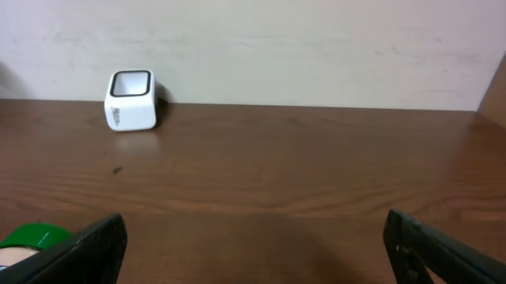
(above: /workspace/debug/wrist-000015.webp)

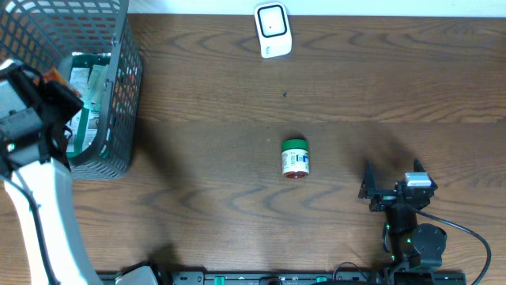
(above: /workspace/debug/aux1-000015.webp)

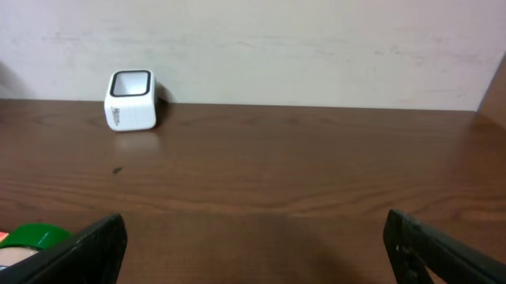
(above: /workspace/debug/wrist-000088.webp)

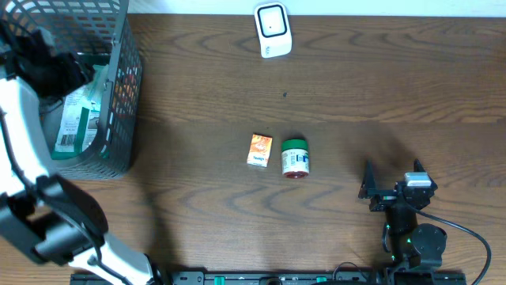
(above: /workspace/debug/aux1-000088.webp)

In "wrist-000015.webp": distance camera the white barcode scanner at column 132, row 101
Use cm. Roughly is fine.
About 47 centimetres.
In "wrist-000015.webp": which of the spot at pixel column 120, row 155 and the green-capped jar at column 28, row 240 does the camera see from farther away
The spot at pixel column 120, row 155.
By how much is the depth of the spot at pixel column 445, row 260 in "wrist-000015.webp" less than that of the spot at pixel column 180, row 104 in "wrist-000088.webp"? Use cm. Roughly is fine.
54 centimetres.
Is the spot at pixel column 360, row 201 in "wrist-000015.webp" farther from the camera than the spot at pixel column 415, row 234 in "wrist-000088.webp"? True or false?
True.
